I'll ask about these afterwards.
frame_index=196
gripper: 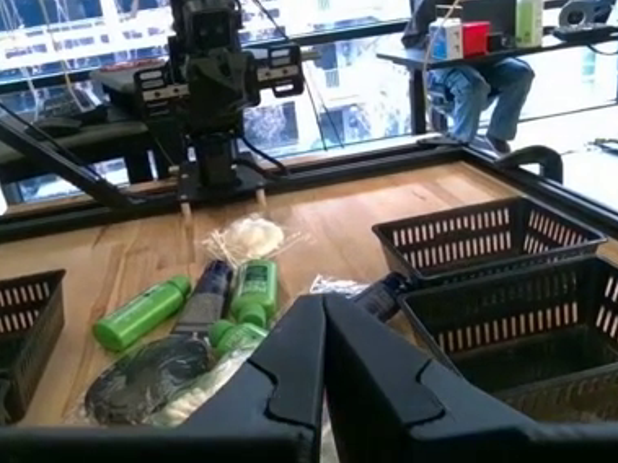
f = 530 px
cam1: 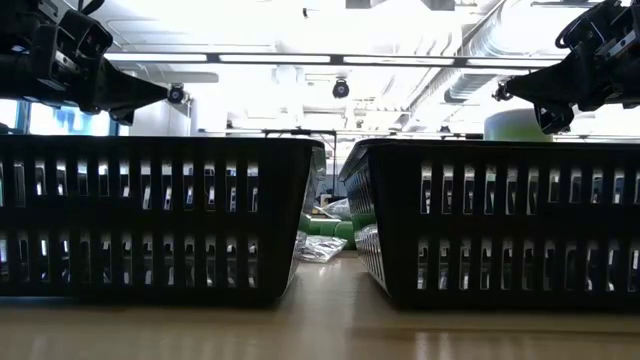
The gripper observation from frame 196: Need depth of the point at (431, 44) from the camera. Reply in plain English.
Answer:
The distance between the lens and the point at (431, 44) is 239.3 cm.
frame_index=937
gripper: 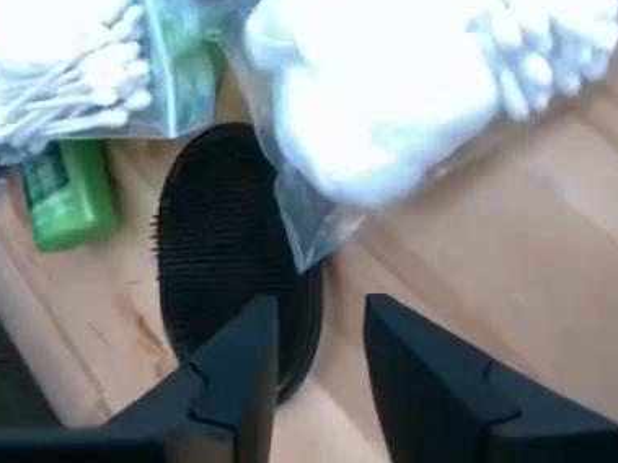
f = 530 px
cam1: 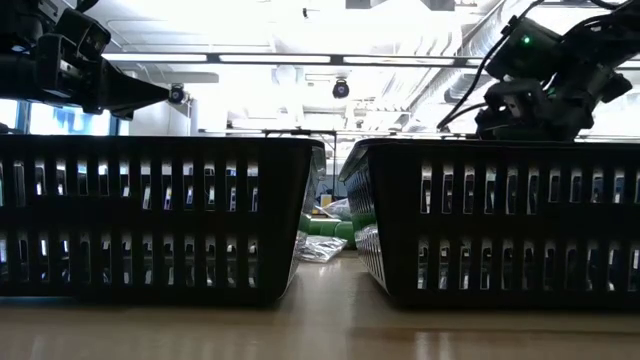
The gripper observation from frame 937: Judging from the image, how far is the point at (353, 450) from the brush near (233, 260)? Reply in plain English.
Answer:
The estimated distance from the brush near (233, 260) to the point at (353, 450) is 7.1 cm.
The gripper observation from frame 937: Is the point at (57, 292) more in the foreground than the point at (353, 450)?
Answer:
Nope
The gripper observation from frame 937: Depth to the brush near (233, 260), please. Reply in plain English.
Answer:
The depth of the brush near (233, 260) is 17.5 cm.
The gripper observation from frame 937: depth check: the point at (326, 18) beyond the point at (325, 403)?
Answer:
Nope
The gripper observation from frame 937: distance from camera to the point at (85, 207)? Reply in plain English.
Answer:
The camera is separated from the point at (85, 207) by 20.0 cm.
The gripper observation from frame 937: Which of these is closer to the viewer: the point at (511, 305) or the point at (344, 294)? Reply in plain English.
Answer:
Between the point at (511, 305) and the point at (344, 294), the one more in the foreground is the point at (511, 305).
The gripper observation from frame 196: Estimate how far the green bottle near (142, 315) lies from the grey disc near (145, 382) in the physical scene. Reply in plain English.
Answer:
The distance from the grey disc near (145, 382) to the green bottle near (142, 315) is 8.3 cm.
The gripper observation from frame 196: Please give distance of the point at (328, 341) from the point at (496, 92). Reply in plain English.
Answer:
The Euclidean distance from the point at (328, 341) to the point at (496, 92) measures 321.1 cm.
